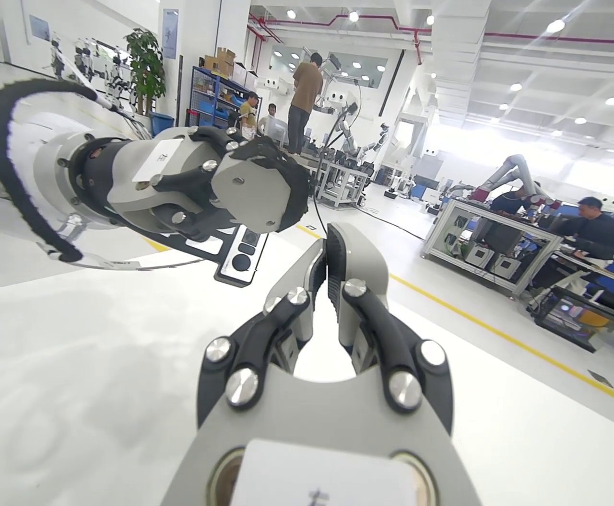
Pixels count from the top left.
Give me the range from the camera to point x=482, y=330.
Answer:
181.9 centimeters
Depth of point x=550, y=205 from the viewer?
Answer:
289.6 centimeters
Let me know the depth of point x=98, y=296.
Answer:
31.7 centimeters
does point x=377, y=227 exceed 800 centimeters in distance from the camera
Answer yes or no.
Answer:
no
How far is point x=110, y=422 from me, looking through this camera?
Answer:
20.4 centimeters
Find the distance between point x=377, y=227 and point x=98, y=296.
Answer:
380.0 centimeters
